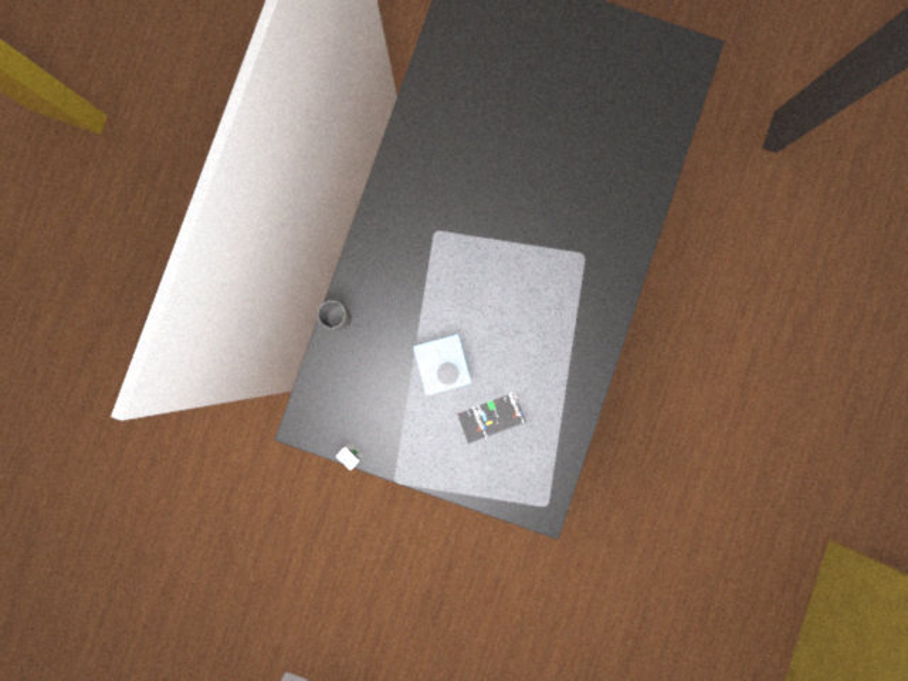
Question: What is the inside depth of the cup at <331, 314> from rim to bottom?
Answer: 7.8 cm

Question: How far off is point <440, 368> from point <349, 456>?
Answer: 25.5 cm

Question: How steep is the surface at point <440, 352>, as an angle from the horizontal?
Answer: 0°

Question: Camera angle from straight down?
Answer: 2°

